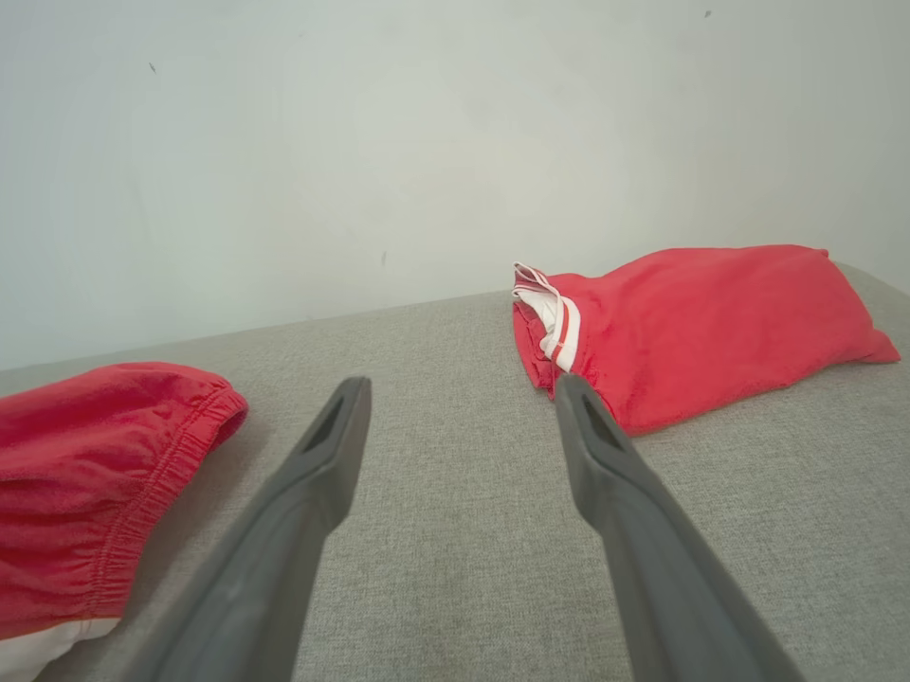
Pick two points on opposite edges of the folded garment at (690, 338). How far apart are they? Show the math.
Physical size ≈ 20.5 cm
Opposite edges: (520, 355), (872, 321)
Apparent size = √((872 - 520)² + (355 - 321)²) = 354 px
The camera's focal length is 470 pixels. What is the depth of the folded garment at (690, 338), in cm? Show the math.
Depth = focal length · physical size / apparent size = 470 · 20.5 / 354 = 27.2 cm
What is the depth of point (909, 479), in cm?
19.3
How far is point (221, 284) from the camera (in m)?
0.563
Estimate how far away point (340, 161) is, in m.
0.500
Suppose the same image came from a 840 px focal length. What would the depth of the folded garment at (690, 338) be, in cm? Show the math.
Depth = focal length · physical size / apparent size = 840 · 20.5 / 354 = 48.6 cm
